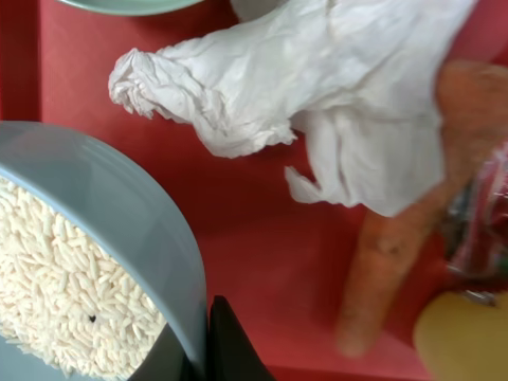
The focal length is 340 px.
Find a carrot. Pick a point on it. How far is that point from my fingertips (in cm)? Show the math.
Where the fingertips would meet: pixel (203, 313), depth ~ 9.5 cm
Carrot: pixel (477, 86), depth ~ 11.8 cm
Ahead = object depth - fingertip depth = 11.8 - 9.5 = 2.3 cm
Right of the fingertips ~ 9.5 cm
Down from the fingertips ~ -7.0 cm
Straight-line distance = sqrt(ahead**2 + right**2 + down**2) = sqrt(2.3**2 + 9.5**2 + (-7.0)**2) = 12.0 cm
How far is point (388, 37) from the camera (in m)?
0.108
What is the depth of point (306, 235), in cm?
17.4
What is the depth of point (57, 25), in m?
0.148
